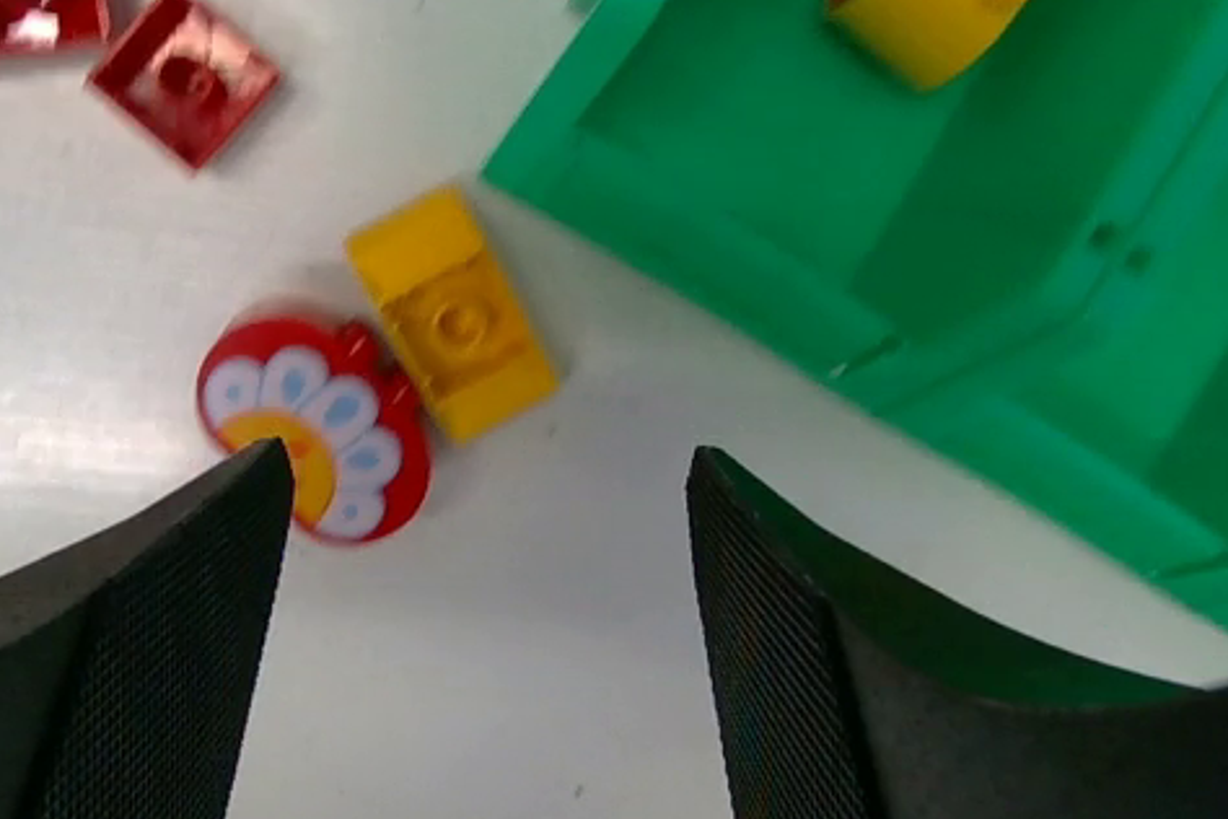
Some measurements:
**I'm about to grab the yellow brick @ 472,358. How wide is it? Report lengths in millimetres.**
Around 32 millimetres.

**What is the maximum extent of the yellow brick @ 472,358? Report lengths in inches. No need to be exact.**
Around 2 inches.

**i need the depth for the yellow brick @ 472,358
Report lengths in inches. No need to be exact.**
Around 10 inches.

